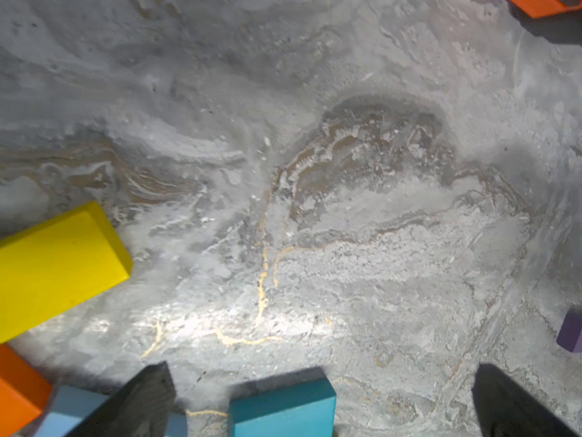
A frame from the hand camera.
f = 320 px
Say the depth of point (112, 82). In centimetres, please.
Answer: about 12.8 cm
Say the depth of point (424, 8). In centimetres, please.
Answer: about 15.9 cm
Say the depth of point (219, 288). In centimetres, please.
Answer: about 16.4 cm
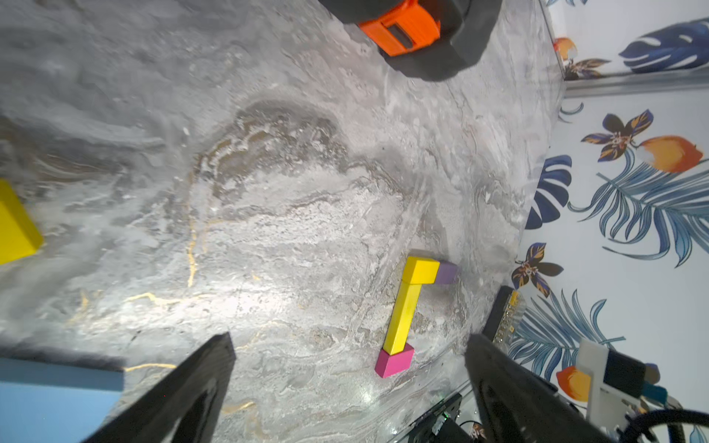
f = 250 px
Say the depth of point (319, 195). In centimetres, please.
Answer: about 21.0 cm
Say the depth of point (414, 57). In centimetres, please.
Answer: about 18.9 cm
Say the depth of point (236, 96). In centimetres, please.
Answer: about 15.4 cm
